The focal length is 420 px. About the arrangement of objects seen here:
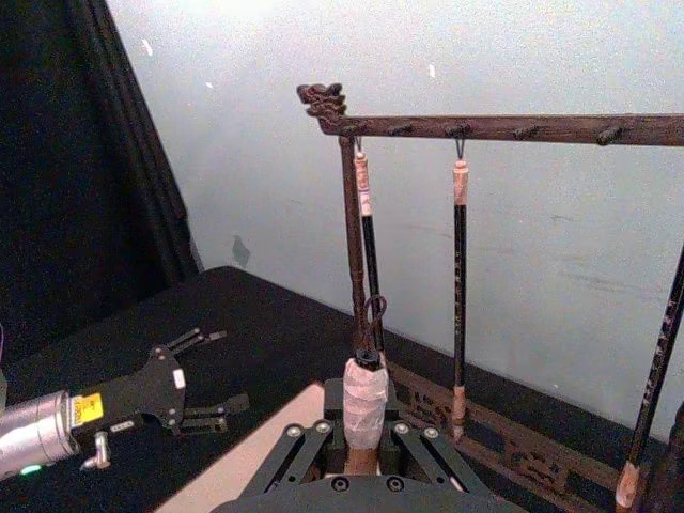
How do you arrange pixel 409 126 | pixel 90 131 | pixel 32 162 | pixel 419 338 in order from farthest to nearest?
pixel 90 131 → pixel 32 162 → pixel 419 338 → pixel 409 126

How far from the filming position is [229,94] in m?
0.669

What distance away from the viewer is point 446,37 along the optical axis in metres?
0.401

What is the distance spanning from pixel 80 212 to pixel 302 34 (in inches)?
23.62

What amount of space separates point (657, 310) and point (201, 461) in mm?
485

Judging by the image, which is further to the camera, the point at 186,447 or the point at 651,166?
the point at 186,447

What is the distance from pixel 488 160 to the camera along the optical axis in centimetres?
42.5

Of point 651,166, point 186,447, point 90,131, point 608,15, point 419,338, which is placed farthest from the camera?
point 90,131

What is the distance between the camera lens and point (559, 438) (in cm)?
43.4

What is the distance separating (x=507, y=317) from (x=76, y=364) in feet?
2.167

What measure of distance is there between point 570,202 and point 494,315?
0.551 ft

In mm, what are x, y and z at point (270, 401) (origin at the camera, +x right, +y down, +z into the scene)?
(-88, 185, 538)

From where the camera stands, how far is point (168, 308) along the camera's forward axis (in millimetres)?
800

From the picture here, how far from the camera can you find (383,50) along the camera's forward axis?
0.452 meters

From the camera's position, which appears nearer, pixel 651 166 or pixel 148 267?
pixel 651 166

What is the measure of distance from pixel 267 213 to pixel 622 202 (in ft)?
1.741

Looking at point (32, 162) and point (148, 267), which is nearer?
point (32, 162)

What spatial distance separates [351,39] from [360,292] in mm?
290

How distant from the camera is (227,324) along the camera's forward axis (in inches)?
28.17

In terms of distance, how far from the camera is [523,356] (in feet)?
1.631

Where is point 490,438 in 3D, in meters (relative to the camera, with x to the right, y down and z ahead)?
(0.157, 0.190, 0.437)

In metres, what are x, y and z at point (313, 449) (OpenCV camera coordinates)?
(-0.008, 0.056, 0.122)

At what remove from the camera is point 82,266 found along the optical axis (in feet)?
2.797
